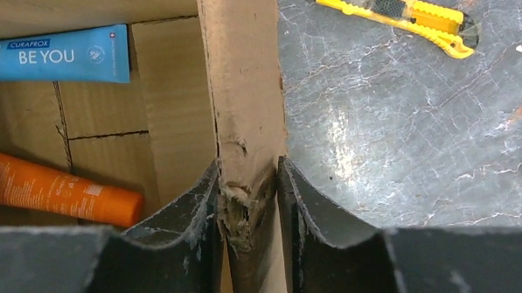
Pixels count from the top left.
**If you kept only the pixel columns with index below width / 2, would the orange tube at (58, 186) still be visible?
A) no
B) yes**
B) yes

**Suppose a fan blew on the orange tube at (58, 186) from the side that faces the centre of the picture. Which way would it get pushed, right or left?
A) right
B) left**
B) left

